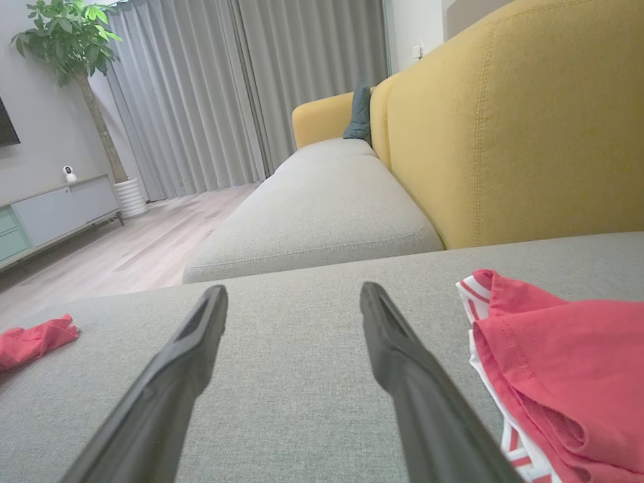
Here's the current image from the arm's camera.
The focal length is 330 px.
<question>What's the camera-distance offset of the spot at (232, 90) beyond the spot at (86, 210)? Give it in feet. Roughly is fine. Say it as you would aloud.</question>
<answer>Three feet.</answer>
<question>Which lies at the greater depth: the spot at (31, 220) or the spot at (407, 405)?</question>
<answer>The spot at (31, 220).</answer>
<question>How far is the spot at (59, 138) from where the picture was taken? Give it in feet. Roughly is fine. Say it as you would aloud.</question>
<answer>Nine feet.</answer>
<question>Which is farther from the spot the photo was taken from, the spot at (205, 220) or the spot at (309, 353)?</question>
<answer>The spot at (205, 220).</answer>
<question>Let me check the distance from the spot at (86, 210) to the spot at (407, 405). Give it in feet. Roughly is fine. Say it as you would aloud.</question>
<answer>Eleven feet.</answer>
<question>Roughly how far is the spot at (205, 220) from the spot at (309, 353) in the actual scene? Give it in feet. Roughly is fine. Say it as you would aloud.</question>
<answer>Eight feet.</answer>
